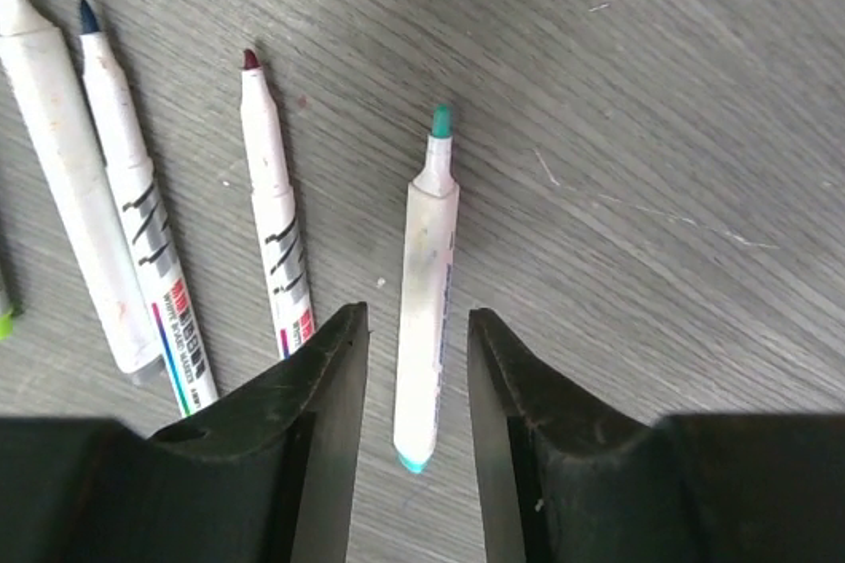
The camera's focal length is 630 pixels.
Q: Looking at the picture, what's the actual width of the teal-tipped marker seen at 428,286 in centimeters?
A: 1.2 centimeters
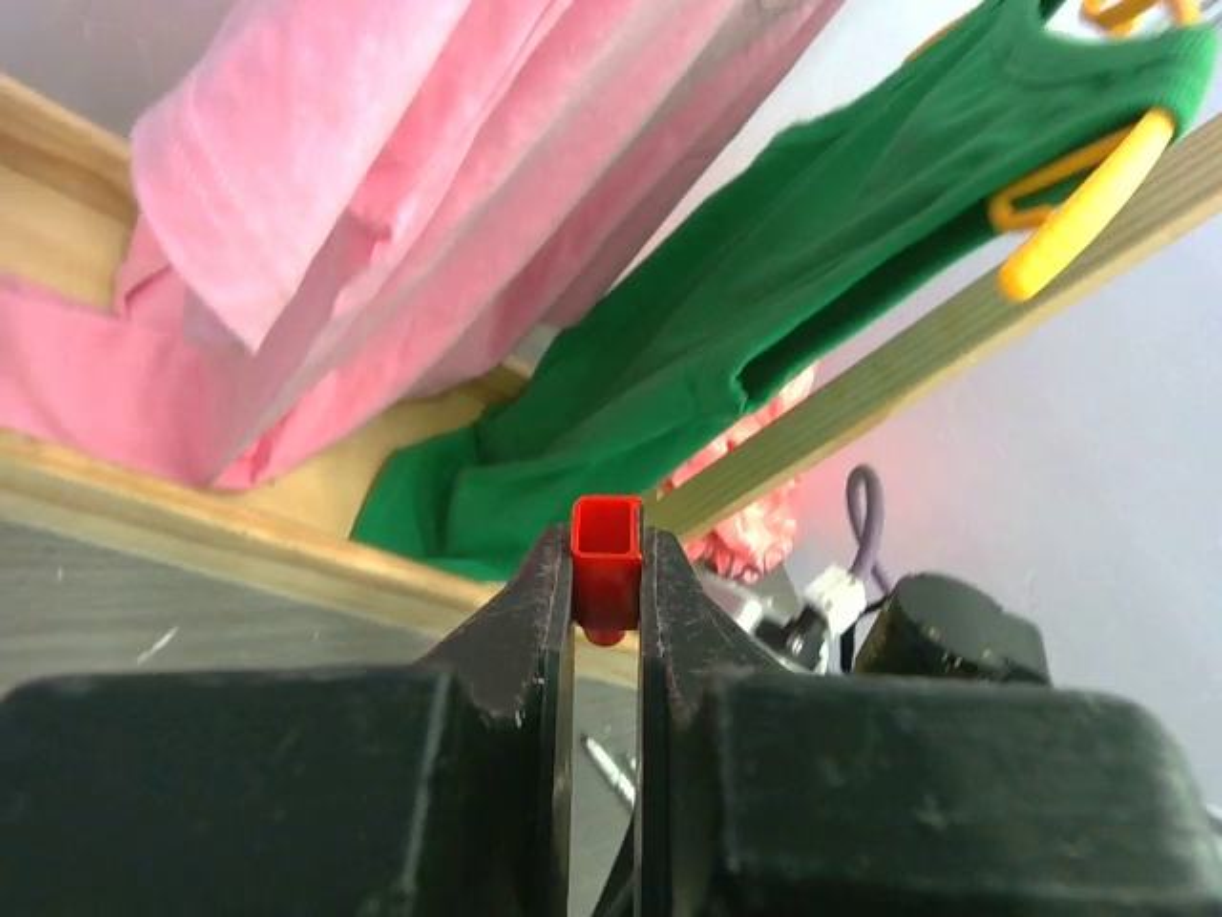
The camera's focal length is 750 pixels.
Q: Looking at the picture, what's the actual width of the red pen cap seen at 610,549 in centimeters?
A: 1.1 centimeters
